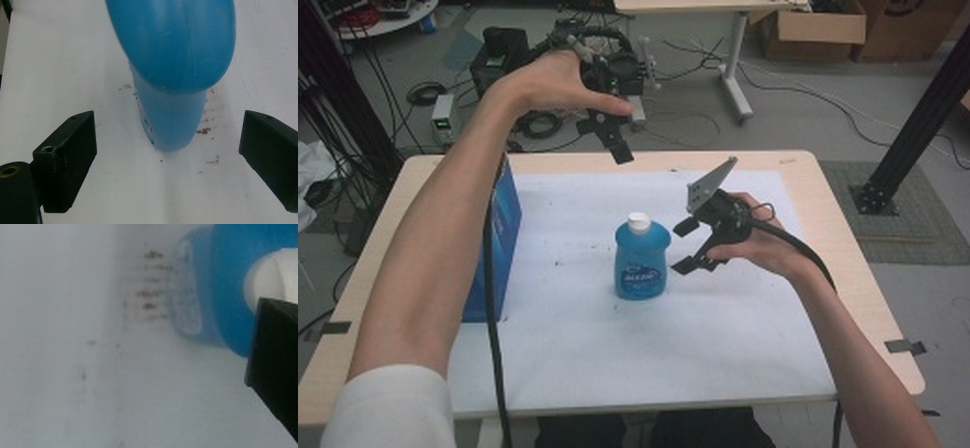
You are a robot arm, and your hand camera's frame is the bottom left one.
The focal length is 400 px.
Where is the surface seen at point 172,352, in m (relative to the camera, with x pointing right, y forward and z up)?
(0.019, 0.372, -0.014)

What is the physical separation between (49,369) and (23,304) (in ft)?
0.210

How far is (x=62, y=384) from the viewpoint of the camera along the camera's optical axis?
0.363 m

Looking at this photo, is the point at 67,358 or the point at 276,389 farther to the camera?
the point at 67,358

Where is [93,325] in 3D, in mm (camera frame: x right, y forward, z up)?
(-50, 362, 10)

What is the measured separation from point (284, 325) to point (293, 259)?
8.8 centimetres

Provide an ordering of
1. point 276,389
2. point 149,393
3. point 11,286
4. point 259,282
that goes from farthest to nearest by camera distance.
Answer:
point 149,393 > point 11,286 > point 259,282 > point 276,389

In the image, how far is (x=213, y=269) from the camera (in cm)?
21.3

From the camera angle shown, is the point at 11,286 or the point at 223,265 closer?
the point at 223,265

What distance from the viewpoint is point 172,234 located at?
36.3 cm

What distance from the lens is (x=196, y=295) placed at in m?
0.251

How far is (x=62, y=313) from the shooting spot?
14.08 inches

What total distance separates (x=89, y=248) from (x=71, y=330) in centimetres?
7.6

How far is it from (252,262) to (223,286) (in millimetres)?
20

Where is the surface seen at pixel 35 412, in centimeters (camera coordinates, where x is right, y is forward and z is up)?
(-10.4, 36.3, -7.0)

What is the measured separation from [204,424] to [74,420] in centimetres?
11.5

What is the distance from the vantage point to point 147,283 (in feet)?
1.194

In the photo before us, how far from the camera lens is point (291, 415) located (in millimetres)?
98

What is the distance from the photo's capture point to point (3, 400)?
1.177ft

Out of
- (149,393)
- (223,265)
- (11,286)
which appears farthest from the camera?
(149,393)

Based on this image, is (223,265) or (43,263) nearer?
(223,265)

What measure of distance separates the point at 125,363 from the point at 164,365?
0.034 metres

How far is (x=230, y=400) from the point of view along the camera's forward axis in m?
0.382
